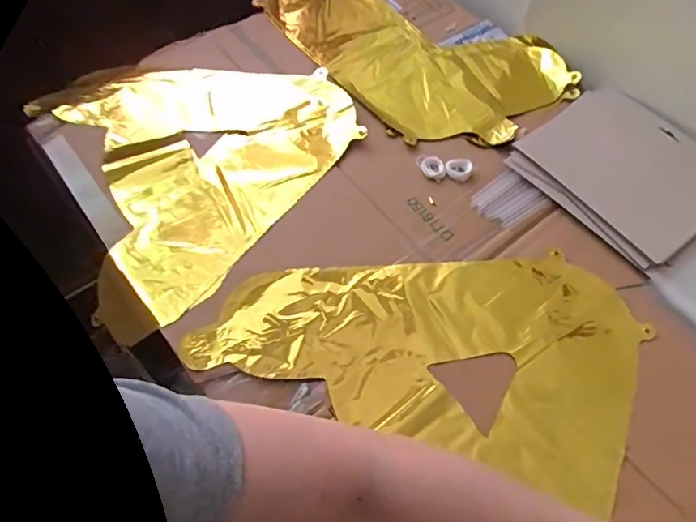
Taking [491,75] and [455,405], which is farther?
[491,75]

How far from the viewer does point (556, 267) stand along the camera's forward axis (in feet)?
1.68

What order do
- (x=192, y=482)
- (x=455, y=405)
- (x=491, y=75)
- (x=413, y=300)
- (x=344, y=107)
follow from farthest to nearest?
1. (x=491, y=75)
2. (x=344, y=107)
3. (x=413, y=300)
4. (x=455, y=405)
5. (x=192, y=482)

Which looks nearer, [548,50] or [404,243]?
[404,243]

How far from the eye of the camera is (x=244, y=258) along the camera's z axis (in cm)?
52.7

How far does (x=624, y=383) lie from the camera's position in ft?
1.46

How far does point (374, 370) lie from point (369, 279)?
3.59 inches

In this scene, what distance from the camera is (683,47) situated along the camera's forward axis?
66.1 cm

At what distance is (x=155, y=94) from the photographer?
66.9cm

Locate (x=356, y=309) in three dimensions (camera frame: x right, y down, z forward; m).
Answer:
(0.008, 0.047, 0.494)

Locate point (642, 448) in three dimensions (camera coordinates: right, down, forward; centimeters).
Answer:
(27.4, 17.4, 47.5)

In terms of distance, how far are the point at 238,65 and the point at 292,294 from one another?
0.34 m

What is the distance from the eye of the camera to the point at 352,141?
0.58 metres

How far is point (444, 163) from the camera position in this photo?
22.69 inches

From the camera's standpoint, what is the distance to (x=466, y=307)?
489 millimetres

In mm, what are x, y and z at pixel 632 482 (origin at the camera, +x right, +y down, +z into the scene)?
(259, 202, 466)

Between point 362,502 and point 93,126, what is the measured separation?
1.815ft

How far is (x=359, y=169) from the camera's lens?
0.58m

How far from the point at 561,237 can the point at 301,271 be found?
0.888ft

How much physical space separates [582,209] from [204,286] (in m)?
0.40

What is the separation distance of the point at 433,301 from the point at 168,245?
0.28 meters

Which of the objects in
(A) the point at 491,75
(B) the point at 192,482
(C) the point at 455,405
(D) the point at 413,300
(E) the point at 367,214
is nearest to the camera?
(B) the point at 192,482

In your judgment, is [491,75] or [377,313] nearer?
[377,313]
